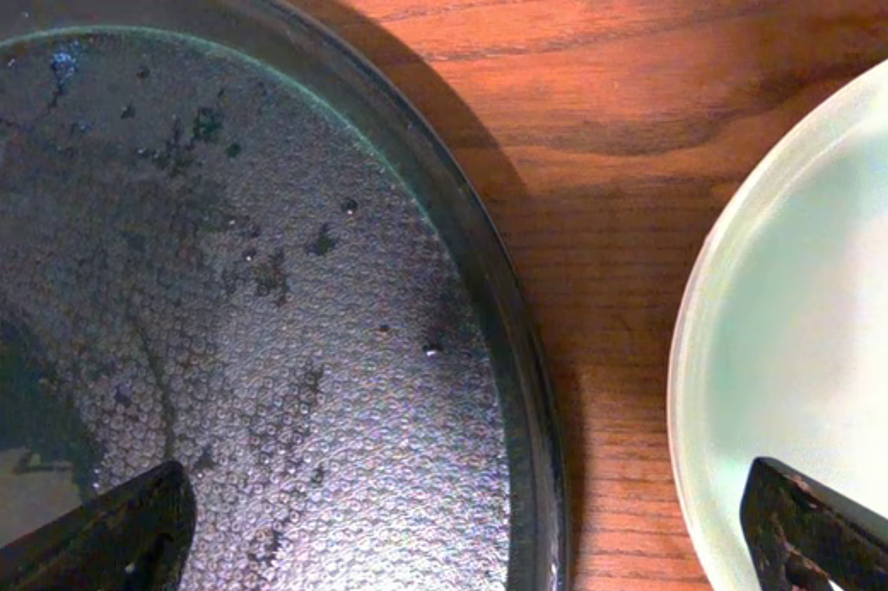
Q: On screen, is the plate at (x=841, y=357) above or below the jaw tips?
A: above
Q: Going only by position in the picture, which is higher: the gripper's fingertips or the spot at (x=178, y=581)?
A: the gripper's fingertips
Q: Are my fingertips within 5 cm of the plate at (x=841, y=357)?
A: no
